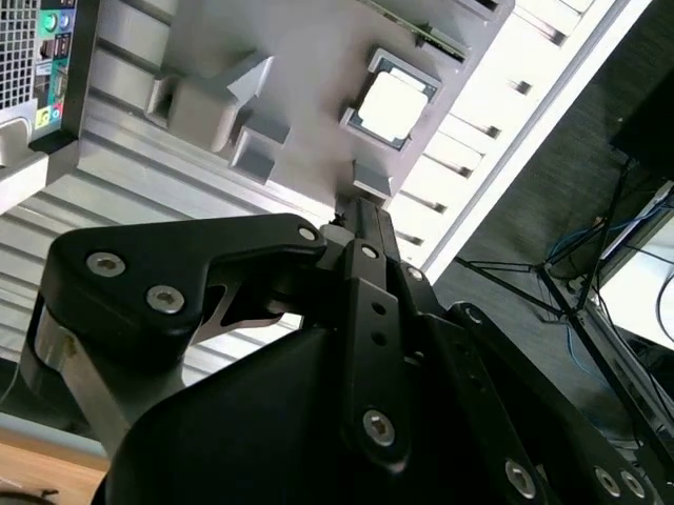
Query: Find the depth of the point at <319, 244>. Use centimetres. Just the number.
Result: 11.1
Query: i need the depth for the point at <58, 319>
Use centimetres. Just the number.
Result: 7.3
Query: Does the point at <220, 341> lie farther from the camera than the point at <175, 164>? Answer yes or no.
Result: Yes.
